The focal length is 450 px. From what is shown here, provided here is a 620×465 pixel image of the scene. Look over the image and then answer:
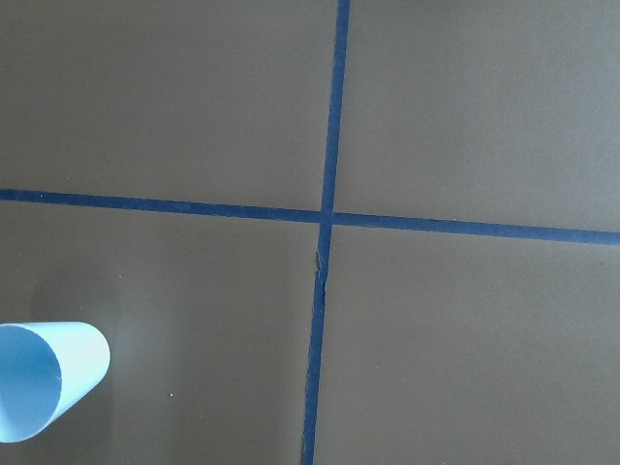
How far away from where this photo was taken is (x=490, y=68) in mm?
372

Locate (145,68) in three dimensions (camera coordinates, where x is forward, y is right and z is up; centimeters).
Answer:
(38.6, -14.3, 14.1)

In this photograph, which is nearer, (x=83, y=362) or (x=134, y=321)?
(x=83, y=362)

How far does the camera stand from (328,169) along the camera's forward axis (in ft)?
1.227

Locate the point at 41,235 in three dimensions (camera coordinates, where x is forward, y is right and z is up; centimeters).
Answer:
(38.3, -23.1, -0.4)

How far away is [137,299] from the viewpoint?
37.6 cm

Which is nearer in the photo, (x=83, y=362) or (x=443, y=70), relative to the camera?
(x=83, y=362)

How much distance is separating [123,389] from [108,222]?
14.1cm

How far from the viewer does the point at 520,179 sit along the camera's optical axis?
36.6 centimetres

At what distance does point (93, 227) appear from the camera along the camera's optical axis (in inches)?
15.01

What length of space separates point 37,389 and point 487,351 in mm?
357

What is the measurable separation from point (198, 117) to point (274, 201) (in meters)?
0.097

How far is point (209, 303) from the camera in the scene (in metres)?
0.373

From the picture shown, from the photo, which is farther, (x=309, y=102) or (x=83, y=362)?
(x=309, y=102)

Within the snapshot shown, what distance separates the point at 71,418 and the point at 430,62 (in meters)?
0.423

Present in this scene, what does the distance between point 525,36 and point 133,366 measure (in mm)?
427

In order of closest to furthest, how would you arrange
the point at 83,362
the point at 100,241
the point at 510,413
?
1. the point at 83,362
2. the point at 510,413
3. the point at 100,241

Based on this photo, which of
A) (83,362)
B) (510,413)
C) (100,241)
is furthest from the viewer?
(100,241)

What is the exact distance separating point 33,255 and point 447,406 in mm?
367

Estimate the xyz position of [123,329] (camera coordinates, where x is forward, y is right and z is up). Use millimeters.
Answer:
(375, -157, -83)

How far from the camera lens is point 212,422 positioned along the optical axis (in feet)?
1.205

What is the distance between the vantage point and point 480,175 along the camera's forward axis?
0.367m

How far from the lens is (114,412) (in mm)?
372
